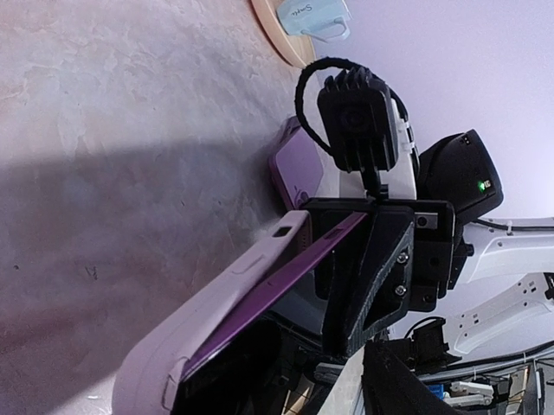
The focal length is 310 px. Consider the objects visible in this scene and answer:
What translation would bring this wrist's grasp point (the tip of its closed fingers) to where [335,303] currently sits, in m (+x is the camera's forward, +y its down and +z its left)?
(0.027, -0.011, -0.023)

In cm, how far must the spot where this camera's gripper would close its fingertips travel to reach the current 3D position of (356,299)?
4.4

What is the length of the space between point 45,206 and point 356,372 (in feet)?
1.412

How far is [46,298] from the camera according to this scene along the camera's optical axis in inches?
3.62

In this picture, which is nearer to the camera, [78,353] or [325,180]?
[78,353]

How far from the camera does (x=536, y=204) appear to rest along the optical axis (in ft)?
1.687

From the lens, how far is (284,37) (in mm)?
366

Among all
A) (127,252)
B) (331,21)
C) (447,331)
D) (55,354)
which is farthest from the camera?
(447,331)

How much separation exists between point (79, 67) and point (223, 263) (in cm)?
15.0

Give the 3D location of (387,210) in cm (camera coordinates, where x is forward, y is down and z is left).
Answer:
(16.1, 0.1, -6.0)

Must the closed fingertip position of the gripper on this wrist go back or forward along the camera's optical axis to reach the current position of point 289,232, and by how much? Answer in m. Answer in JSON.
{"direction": "forward", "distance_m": 0.035}

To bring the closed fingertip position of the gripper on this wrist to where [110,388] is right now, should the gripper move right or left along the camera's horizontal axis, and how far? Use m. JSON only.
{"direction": "left", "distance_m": 0.075}

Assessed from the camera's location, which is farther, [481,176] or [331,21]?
[331,21]

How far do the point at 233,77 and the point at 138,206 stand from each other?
17.8 centimetres

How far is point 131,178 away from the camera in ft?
0.481

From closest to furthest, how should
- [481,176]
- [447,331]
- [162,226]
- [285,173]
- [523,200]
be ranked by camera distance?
[162,226], [481,176], [285,173], [447,331], [523,200]

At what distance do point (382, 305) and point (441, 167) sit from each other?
12.0 cm

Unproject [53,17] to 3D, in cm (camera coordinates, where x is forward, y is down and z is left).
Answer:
(10.8, -10.1, 11.9)

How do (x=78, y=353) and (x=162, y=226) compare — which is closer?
(x=78, y=353)

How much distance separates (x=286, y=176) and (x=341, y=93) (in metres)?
0.144

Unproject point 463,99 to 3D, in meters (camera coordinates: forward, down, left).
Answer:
(0.551, -0.234, -0.402)

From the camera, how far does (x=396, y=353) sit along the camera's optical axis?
47.2cm

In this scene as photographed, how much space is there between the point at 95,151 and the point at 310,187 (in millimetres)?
234

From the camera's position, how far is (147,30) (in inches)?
6.91

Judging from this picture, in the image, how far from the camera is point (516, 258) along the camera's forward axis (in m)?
0.239

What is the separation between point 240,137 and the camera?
0.258 m

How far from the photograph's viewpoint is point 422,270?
167mm
